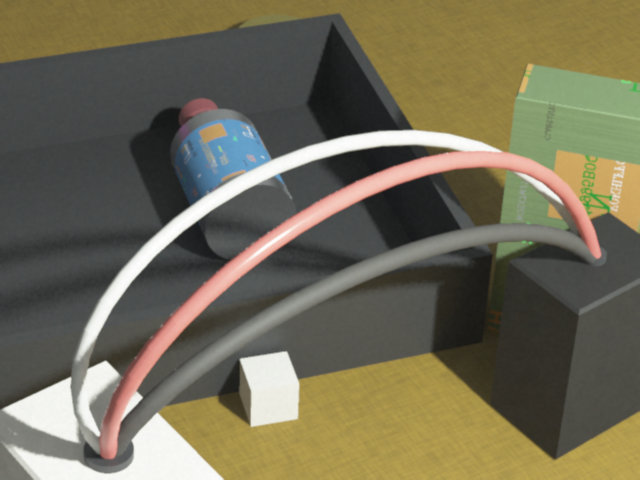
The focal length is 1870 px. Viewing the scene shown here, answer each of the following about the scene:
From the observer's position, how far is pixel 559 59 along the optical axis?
1.505 m

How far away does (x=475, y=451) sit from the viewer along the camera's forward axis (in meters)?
1.154

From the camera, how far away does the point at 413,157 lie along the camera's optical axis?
127.3 centimetres

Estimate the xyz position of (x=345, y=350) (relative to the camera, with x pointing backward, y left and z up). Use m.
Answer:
(-1.197, -0.016, -0.071)

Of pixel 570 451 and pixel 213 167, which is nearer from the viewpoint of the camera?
pixel 570 451

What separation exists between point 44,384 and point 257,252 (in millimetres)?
328

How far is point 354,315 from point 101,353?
6.43 inches

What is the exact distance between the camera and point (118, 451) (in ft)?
2.984

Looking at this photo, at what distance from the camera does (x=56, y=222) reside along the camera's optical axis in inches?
51.67

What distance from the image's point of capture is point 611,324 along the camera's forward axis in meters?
1.104

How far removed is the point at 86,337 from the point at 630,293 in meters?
0.364

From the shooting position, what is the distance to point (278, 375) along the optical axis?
115.7 cm

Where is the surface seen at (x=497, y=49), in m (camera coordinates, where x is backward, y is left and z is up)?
(-1.514, -0.144, 0.155)

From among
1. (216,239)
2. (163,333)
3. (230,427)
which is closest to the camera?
(163,333)

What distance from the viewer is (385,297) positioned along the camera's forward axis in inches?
46.43

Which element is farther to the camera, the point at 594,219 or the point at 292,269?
the point at 292,269

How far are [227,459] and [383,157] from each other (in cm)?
29.3
